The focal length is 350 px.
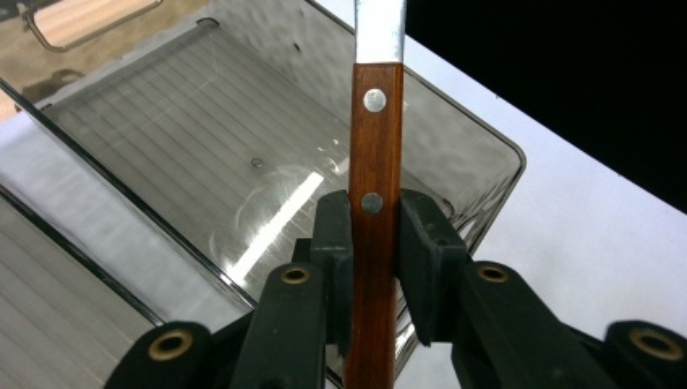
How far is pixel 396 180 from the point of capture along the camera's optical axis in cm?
8.4

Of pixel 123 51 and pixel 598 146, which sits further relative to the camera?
pixel 598 146

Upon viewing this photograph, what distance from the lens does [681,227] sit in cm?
29.0

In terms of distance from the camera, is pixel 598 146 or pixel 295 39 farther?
pixel 598 146

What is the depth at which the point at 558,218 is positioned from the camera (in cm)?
27.4

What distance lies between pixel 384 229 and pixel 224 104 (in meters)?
0.211

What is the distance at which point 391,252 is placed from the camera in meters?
0.090

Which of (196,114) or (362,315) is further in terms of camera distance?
(196,114)

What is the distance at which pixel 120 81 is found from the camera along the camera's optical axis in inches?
9.89

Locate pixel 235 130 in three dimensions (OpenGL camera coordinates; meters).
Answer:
(-0.076, 0.046, -0.251)

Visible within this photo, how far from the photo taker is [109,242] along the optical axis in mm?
203

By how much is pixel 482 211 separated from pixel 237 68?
0.689 ft

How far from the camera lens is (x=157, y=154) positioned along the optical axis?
233mm

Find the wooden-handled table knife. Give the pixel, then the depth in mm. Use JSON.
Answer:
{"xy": [376, 145], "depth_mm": 81}

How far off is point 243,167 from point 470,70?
395 millimetres

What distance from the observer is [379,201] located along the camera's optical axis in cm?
8.5

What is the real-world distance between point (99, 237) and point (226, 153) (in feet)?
0.296

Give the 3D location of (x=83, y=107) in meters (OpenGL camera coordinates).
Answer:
(-0.176, 0.059, -0.237)
